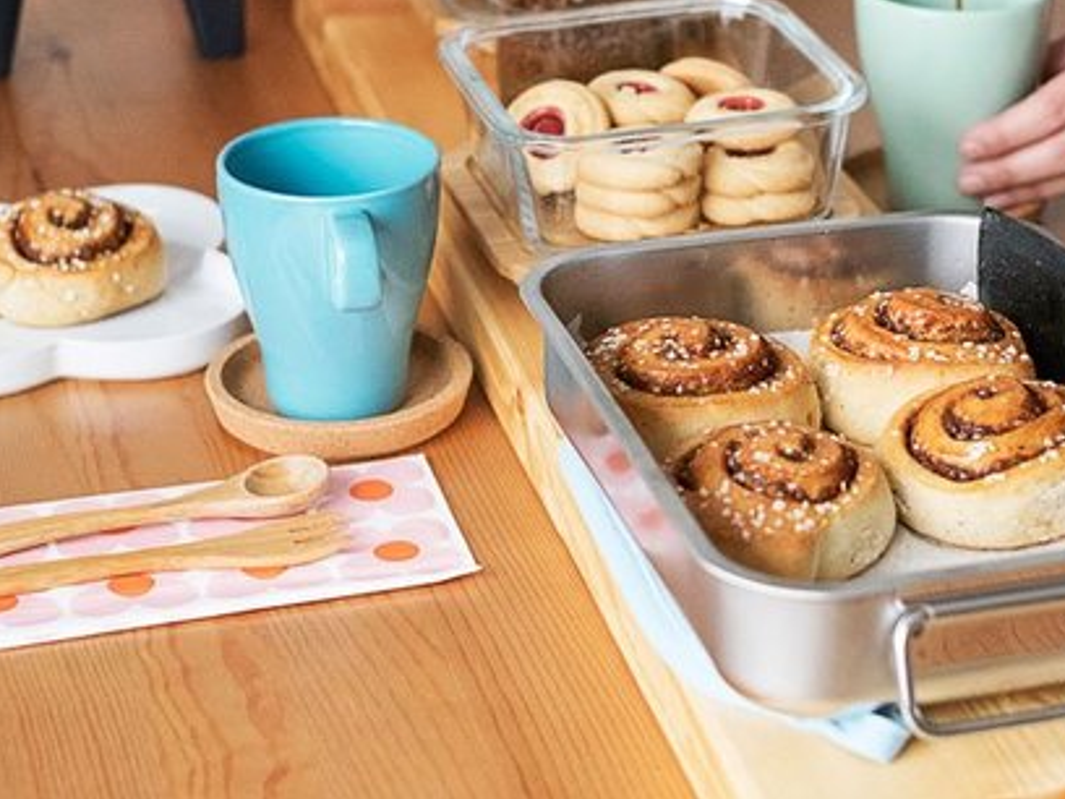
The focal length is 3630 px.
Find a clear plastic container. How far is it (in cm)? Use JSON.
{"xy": [648, 45], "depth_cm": 159.3}
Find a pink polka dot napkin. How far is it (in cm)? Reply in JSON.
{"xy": [351, 492], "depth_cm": 137.7}
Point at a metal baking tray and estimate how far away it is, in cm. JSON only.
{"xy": [930, 599], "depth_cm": 114.7}
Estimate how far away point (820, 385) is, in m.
1.323
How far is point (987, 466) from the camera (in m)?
1.231
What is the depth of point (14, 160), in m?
1.697
